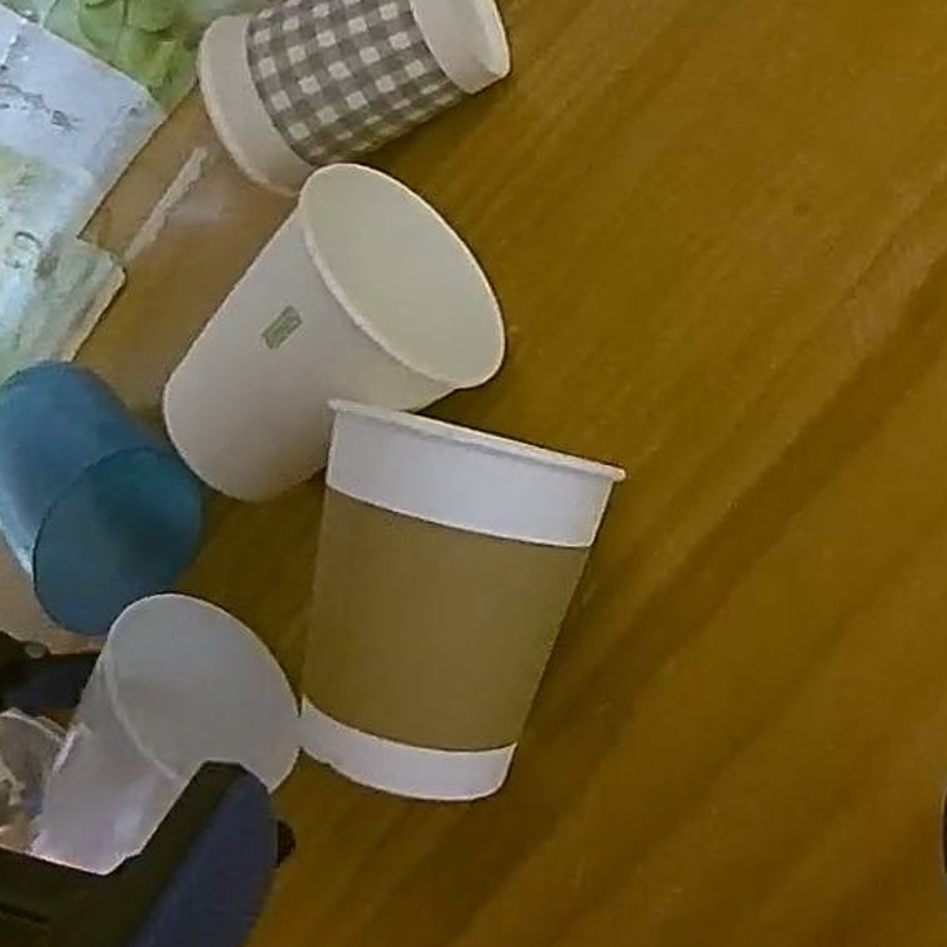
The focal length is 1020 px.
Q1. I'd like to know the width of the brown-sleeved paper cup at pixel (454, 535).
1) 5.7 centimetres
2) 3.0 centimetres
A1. 1

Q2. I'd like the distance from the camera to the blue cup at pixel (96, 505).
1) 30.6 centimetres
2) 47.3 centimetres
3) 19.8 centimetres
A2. 1

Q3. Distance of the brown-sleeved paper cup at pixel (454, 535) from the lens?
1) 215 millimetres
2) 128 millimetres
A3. 1

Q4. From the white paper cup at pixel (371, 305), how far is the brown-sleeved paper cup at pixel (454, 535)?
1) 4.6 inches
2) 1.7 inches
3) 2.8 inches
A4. 3

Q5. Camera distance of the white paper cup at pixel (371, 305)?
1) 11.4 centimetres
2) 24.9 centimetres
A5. 2

